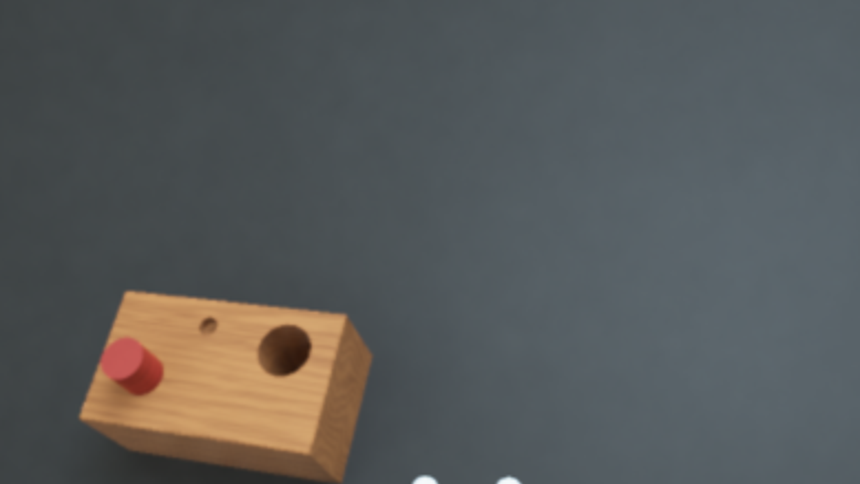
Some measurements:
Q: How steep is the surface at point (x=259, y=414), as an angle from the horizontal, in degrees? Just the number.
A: 0
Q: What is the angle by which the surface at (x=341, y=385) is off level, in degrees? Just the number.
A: 90
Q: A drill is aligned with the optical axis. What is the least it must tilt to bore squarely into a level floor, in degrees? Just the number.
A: 32
